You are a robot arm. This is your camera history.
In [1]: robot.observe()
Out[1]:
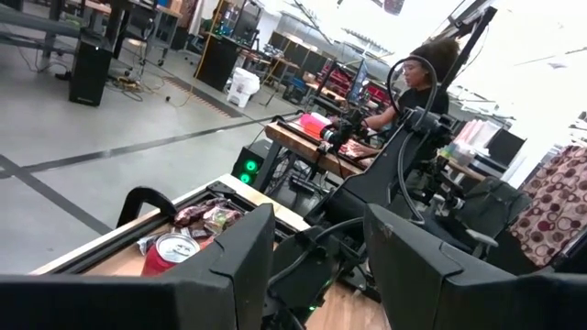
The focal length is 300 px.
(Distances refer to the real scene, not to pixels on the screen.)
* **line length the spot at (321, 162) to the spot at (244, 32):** 4.9 m
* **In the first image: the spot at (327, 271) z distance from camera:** 0.3 m
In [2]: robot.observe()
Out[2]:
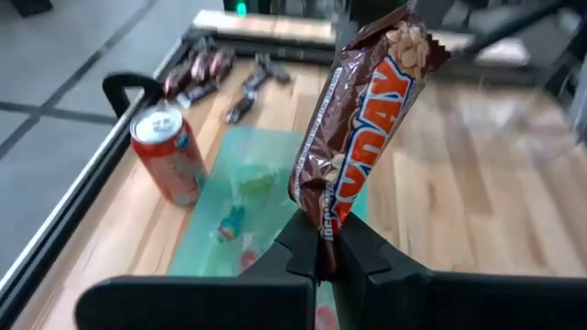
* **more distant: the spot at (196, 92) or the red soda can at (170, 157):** the spot at (196, 92)
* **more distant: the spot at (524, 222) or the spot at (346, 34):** the spot at (346, 34)
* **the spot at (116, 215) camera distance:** 0.4 m
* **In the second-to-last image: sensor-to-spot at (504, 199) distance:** 2.4 m
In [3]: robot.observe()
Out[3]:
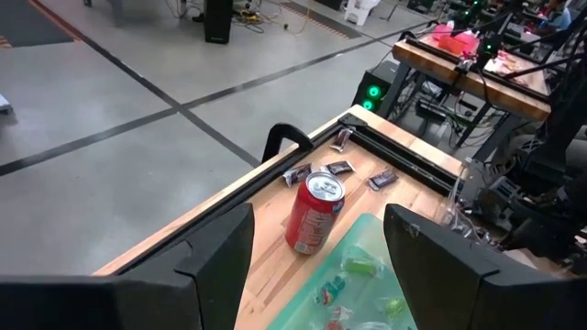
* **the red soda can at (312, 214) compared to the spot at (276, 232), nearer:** the red soda can at (312, 214)
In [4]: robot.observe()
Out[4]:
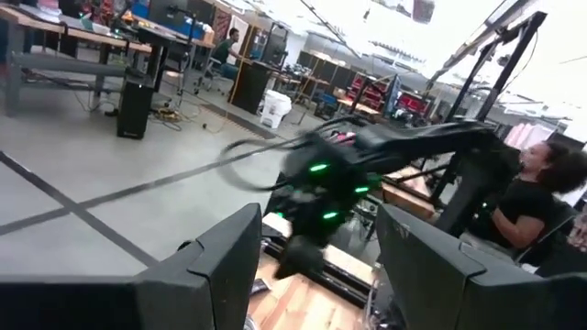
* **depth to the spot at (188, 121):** 4.3 m
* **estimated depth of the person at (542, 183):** 1.7 m
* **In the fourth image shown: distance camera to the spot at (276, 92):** 5.8 m
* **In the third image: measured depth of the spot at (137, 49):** 2.6 m
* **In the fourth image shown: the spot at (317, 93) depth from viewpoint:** 5.8 m
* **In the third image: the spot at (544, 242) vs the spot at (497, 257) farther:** the spot at (544, 242)
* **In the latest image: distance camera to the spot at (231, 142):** 4.1 m
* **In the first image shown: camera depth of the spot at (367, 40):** 5.3 m
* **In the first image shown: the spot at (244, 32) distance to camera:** 5.7 m
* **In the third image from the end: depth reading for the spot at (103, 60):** 2.1 m
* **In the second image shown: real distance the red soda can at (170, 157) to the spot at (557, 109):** 0.7 m
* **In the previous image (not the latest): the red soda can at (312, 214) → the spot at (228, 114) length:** 2.0 m
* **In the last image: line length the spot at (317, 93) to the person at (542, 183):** 4.5 m
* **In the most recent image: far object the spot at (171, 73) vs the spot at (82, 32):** the spot at (171, 73)
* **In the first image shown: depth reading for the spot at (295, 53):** 5.7 m
